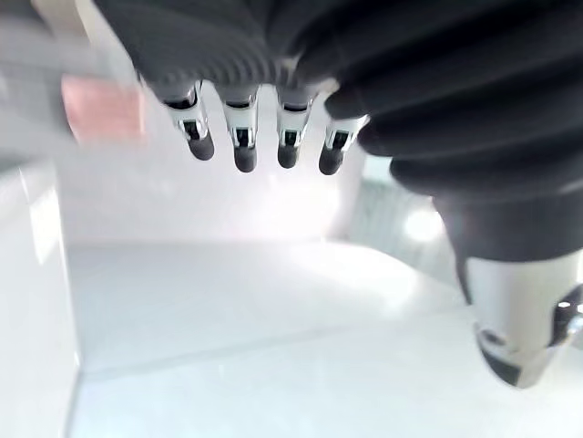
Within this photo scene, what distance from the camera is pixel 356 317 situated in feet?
3.88

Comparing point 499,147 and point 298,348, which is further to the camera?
point 298,348

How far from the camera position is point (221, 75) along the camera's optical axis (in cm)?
9.0

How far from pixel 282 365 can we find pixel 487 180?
0.92 m

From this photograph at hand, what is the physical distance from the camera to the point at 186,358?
0.85 metres

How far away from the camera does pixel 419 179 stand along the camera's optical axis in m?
0.08

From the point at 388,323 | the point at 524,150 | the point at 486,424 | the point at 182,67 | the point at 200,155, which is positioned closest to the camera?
the point at 524,150

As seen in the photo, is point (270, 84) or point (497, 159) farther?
point (270, 84)

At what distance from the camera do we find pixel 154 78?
9.6 centimetres

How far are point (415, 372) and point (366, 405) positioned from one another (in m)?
0.24

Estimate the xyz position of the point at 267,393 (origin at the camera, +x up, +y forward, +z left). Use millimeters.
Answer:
(-453, 756, 86)

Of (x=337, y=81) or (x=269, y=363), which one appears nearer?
(x=337, y=81)

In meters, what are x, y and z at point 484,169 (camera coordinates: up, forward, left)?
(0.014, 0.065, -0.043)

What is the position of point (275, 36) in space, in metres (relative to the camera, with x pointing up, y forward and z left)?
(0.046, 0.066, 0.006)

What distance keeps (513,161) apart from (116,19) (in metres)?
0.10

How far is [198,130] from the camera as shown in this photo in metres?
0.17

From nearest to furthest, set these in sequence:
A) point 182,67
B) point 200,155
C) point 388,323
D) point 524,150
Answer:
point 524,150
point 182,67
point 200,155
point 388,323

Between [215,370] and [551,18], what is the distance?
94.3cm

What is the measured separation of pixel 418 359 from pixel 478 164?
1076 millimetres

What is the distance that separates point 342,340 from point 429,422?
14.10 inches

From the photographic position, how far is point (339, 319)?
1.15 meters

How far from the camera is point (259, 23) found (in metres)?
0.07

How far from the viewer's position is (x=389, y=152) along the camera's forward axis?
2.92 inches
